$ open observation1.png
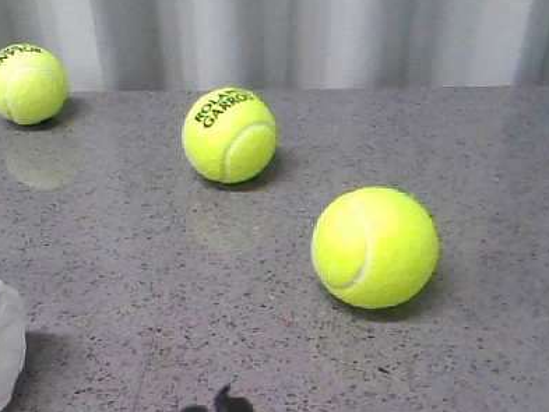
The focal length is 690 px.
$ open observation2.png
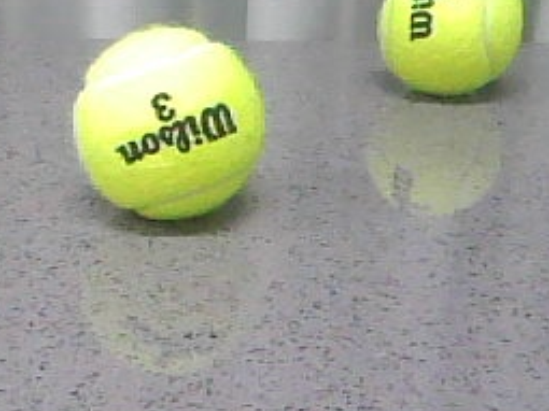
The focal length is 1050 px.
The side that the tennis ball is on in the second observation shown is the left.
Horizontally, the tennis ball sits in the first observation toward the right.
